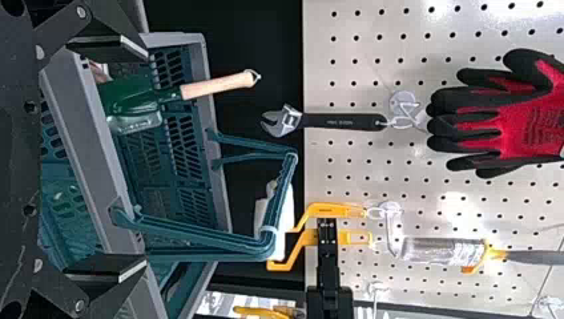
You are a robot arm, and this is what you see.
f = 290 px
<question>Can you see the black wrench? Reply YES or NO.</question>
<answer>YES.</answer>
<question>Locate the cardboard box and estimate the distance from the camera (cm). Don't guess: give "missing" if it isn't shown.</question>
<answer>missing</answer>
<question>I'm wondering how far pixel x=91, y=124 is from the wood-handled trowel seen at x=200, y=84. No need to be exact. Don't guess: give "missing" if it isn't shown.</question>
<answer>Approximately 17 centimeters.</answer>
<question>Tell me the distance from the viewpoint to pixel x=177, y=140. No need to be exact.</question>
<answer>Approximately 41 centimeters.</answer>
<question>What is the distance between the camera and pixel x=427, y=99? No need to be exact.</question>
<answer>Approximately 39 centimeters.</answer>
